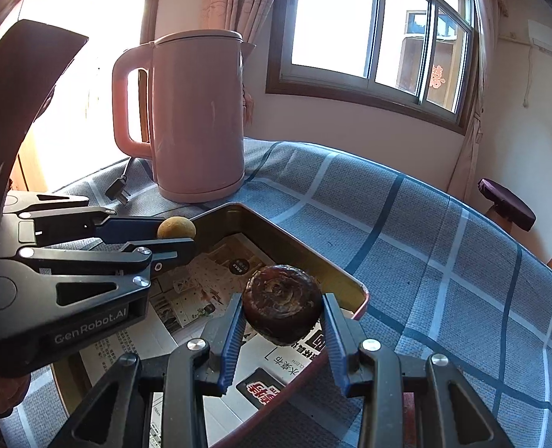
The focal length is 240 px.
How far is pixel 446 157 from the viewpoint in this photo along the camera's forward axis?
157.3 cm

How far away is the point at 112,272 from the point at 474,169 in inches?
95.46

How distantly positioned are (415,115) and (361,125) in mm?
480

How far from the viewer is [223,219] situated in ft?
0.719

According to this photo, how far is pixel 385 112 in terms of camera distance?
1168 millimetres

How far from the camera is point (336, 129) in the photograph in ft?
3.734

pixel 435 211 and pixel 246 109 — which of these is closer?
pixel 435 211

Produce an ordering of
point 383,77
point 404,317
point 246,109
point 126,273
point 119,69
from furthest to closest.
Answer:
point 383,77, point 246,109, point 119,69, point 404,317, point 126,273

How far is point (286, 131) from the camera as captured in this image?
1.063 metres

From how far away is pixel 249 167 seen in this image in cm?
38.5

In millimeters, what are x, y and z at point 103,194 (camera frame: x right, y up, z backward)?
(-266, 50, -292)

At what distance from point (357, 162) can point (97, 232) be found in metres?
0.313

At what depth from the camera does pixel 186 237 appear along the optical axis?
14.4cm

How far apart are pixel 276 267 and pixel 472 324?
0.223m

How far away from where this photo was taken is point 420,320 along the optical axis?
0.171m

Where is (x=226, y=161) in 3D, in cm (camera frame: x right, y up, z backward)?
(-6.6, 8.4, -30.4)

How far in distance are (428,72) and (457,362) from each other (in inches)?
70.16

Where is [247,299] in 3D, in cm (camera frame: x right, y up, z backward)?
(-1.3, -3.5, -10.5)

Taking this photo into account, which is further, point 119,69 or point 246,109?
point 246,109

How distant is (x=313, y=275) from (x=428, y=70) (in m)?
1.781

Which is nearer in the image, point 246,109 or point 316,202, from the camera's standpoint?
point 316,202

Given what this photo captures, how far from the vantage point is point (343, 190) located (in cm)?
30.5

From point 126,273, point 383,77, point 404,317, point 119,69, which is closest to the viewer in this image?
point 126,273
